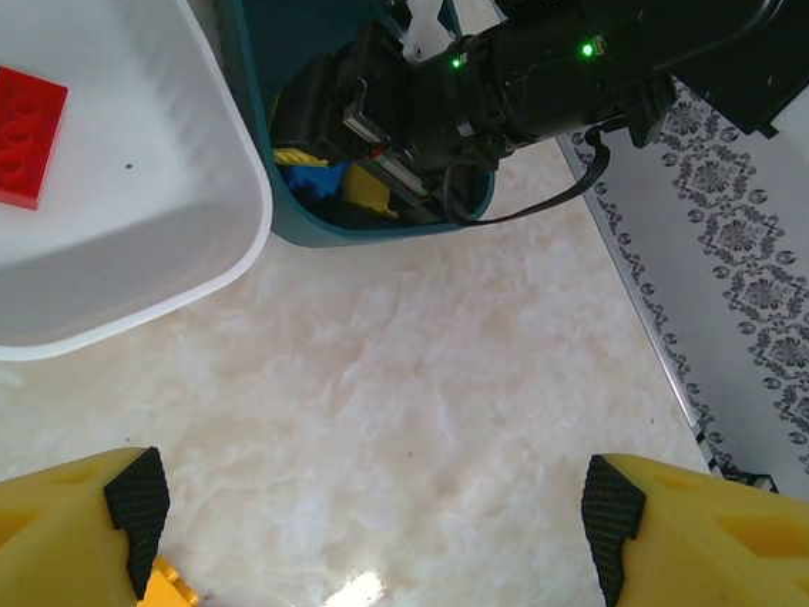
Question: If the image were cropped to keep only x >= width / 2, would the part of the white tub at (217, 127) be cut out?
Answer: yes

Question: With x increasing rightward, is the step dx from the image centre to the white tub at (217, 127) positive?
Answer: no

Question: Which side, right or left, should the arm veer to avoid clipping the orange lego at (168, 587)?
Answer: right

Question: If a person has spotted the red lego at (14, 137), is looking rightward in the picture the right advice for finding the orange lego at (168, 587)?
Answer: yes

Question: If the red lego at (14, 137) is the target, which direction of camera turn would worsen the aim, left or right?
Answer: right

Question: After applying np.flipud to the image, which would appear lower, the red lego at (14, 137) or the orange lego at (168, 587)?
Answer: the red lego

